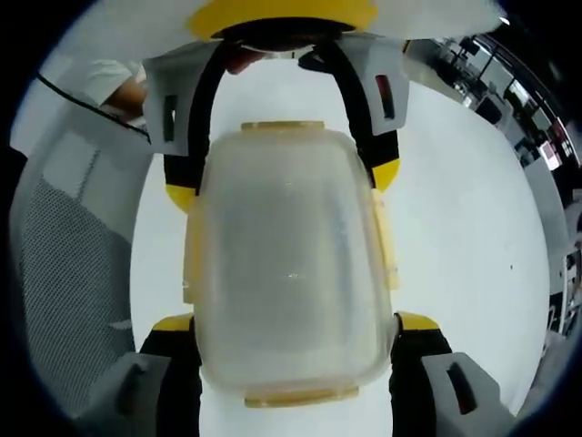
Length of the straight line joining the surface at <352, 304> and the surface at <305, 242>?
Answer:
7.2 centimeters.
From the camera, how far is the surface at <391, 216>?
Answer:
19.0 centimeters.
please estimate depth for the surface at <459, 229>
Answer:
19.2 centimeters.
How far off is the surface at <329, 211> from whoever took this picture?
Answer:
18.6 centimeters.
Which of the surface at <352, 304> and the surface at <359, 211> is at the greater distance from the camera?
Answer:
The surface at <359, 211>.
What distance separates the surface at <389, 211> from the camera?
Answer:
19.1 centimeters.
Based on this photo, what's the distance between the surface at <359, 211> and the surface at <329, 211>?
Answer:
3.1 centimeters.
